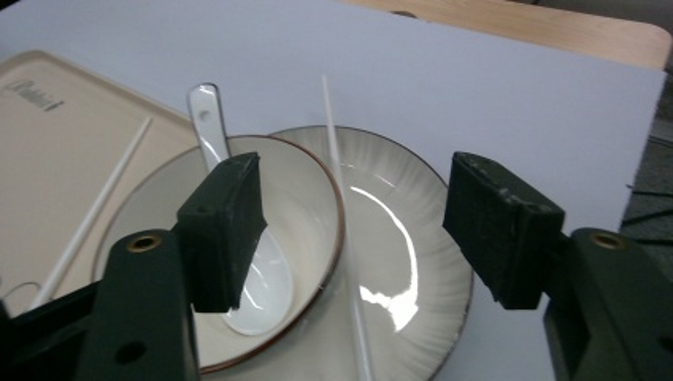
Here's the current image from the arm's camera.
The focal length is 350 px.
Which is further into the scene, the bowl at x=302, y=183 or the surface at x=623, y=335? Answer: the bowl at x=302, y=183
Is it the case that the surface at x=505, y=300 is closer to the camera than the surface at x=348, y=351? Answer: yes
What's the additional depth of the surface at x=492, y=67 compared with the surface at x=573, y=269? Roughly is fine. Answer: 0.22 m
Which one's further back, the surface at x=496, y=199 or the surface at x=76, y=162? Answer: the surface at x=76, y=162
